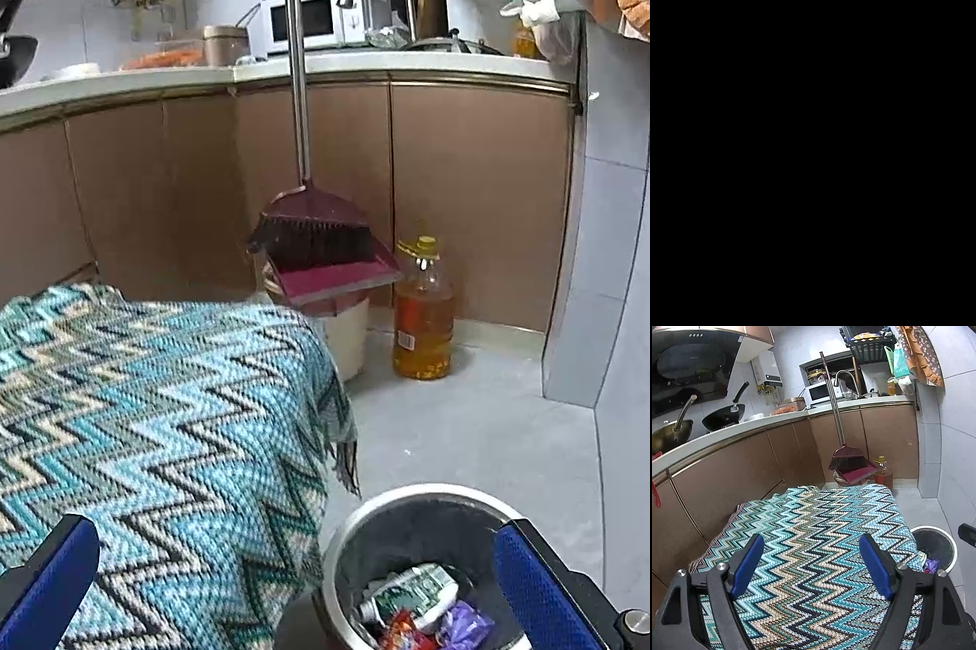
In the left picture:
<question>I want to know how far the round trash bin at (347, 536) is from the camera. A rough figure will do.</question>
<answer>The round trash bin at (347, 536) sits about 48 centimeters away.</answer>
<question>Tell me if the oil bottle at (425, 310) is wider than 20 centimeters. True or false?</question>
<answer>false</answer>
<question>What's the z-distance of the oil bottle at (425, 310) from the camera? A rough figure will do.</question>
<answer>Close to 106 centimeters.</answer>
